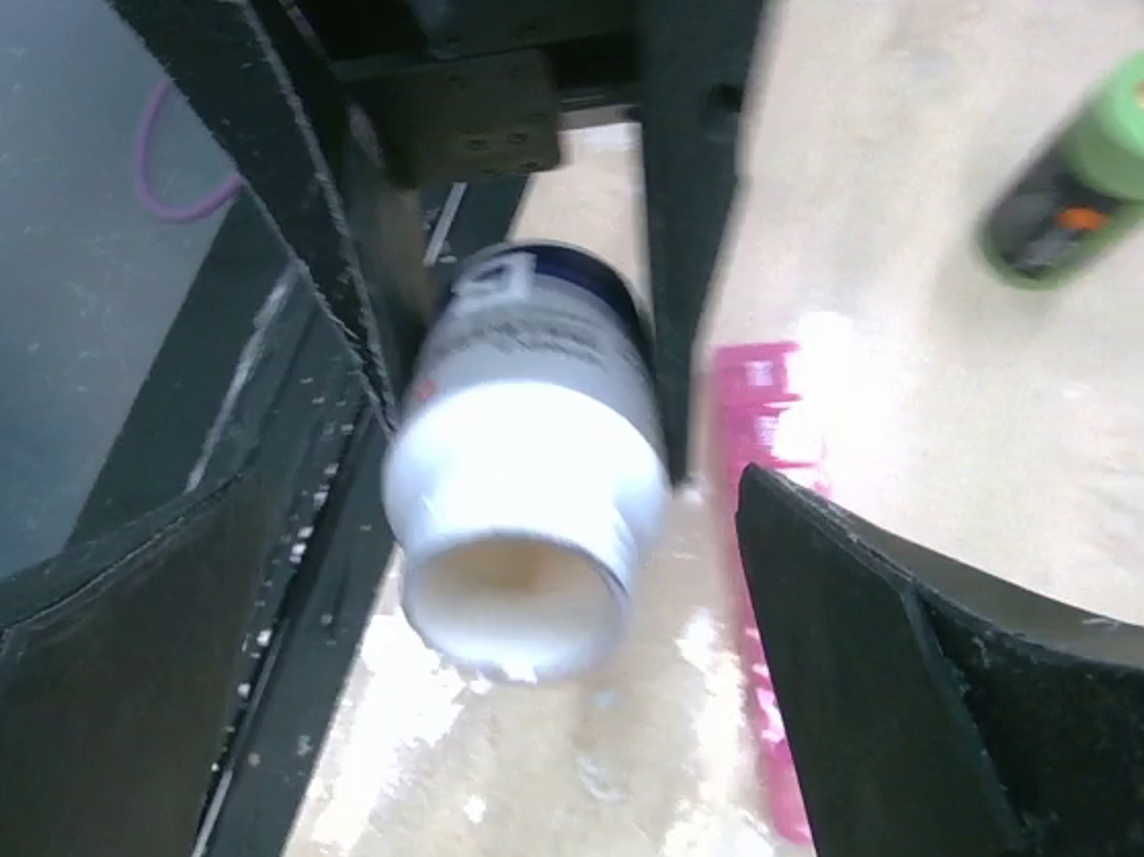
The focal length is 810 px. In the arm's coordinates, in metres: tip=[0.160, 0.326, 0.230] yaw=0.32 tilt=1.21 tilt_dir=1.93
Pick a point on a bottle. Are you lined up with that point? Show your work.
Bottle: at (525, 480)
Where the gripper would land if it went straight down: (500, 486)
Error right in the picture ~ 0.007 m
Error up in the picture ~ -0.004 m
Picture right, in the arm's axes = (cos(yaw), sin(yaw)) = (cos(0.32), sin(0.32)) = (0.949, 0.315)
Picture up, in the arm's axes = (-sin(yaw), cos(yaw)) = (-0.315, 0.949)
Move = error right * picture right + error up * picture up = 0.007 * (0.949, 0.315) + (-0.004) * (-0.315, 0.949) = (0.008, -0.002) m
Goal = tip + move = (0.160, 0.326) + (0.008, -0.002) = (0.168, 0.324) m
Distance to move = sqrt(0.008**2 + (-0.002)**2) = 0.008 m
Lined up (within 0.02 m)? 0.008 < 0.02, so yes
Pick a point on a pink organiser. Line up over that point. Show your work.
Pink organiser: at (763, 423)
Where the gripper would land if it went straight down: (500, 486)
Error right in the picture ~ 0.094 m
Error up in the picture ~ 0.068 m
Picture right, in the arm's axes = (cos(yaw), sin(yaw)) = (cos(0.32), sin(0.32)) = (0.949, 0.315)
Picture up, in the arm's axes = (-sin(yaw), cos(yaw)) = (-0.315, 0.949)
Move = error right * picture right + error up * picture up = 0.094 * (0.949, 0.315) + 0.068 * (-0.315, 0.949) = (0.068, 0.094) m
Goal = tip + move = (0.160, 0.326) + (0.068, 0.094) = (0.228, 0.420) m
Distance to move = sqrt(0.068**2 + 0.094**2) = 0.116 m
Lined up before moving (within 0.02 m)? 0.116 >= 0.02, so no
